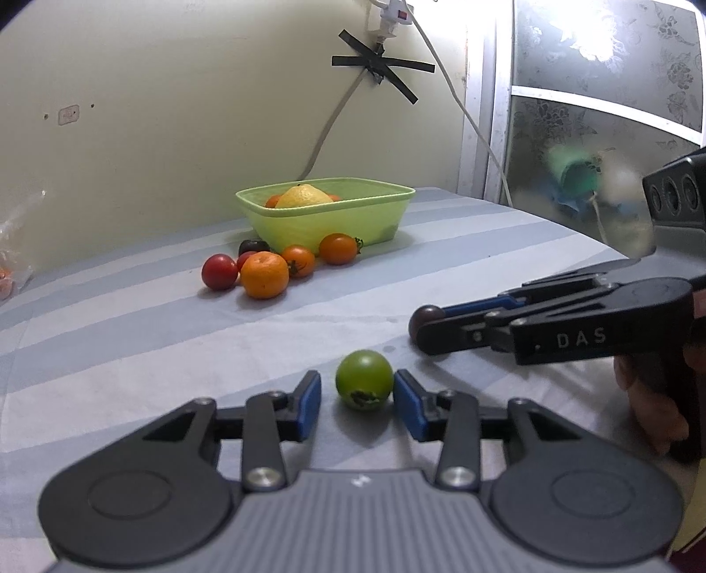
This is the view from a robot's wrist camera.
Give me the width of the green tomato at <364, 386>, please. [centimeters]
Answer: Somewhere near 2.7 cm.
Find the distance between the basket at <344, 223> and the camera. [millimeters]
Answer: Roughly 311 mm.
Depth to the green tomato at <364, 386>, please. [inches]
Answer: The camera is 5.7 in from the green tomato at <364, 386>.
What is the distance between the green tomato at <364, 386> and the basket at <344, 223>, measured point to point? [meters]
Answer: It comes to 0.203 m.
